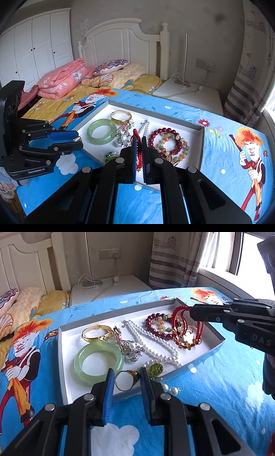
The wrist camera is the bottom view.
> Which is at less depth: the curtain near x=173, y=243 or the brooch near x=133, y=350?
The brooch
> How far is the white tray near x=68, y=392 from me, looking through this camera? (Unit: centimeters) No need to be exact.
Approximately 16 centimeters
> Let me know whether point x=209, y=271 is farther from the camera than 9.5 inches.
Yes
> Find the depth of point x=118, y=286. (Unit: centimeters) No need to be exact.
Approximately 80 centimeters
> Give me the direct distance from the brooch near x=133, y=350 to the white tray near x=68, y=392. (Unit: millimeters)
Approximately 125 millimeters
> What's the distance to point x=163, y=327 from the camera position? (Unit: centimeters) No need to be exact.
Approximately 27 centimeters
